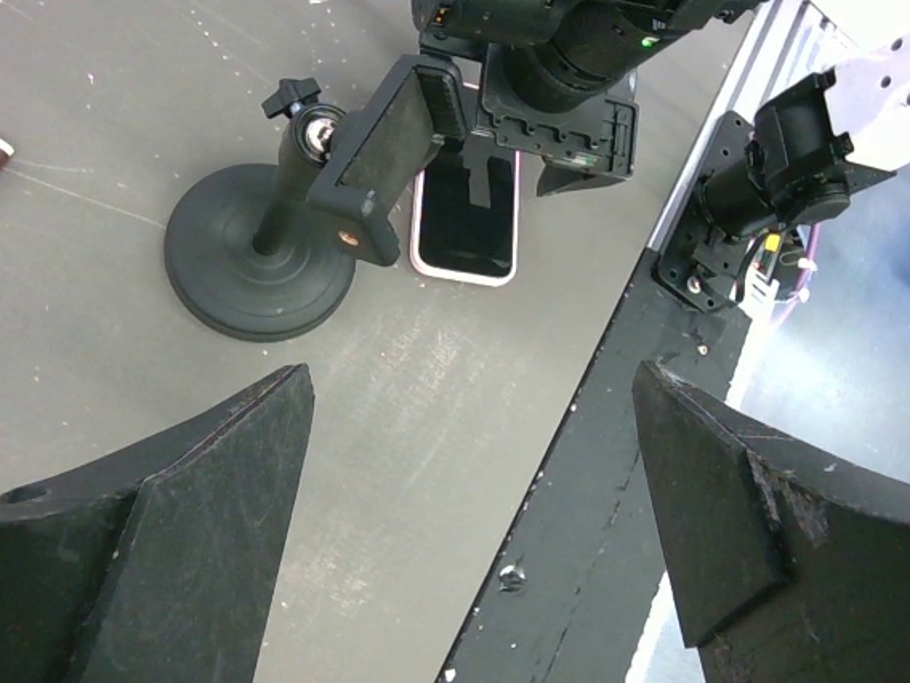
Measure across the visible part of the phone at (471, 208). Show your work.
True size ≈ 7.6 cm
Edge pixels: (414, 205), (517, 212)
Apparent size = sqrt((517 - 414)^2 + (212 - 205)^2) = 103 px
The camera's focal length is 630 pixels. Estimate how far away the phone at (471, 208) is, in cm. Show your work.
Distance = focal length * true size / apparent size = 630 * 7.6 / 103 = 46.5 cm
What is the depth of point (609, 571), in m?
0.420
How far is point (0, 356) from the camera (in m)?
0.326
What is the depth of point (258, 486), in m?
0.114
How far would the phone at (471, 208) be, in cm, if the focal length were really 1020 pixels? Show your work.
Distance = focal length * true size / apparent size = 1020 * 7.6 / 103 = 75.3 cm
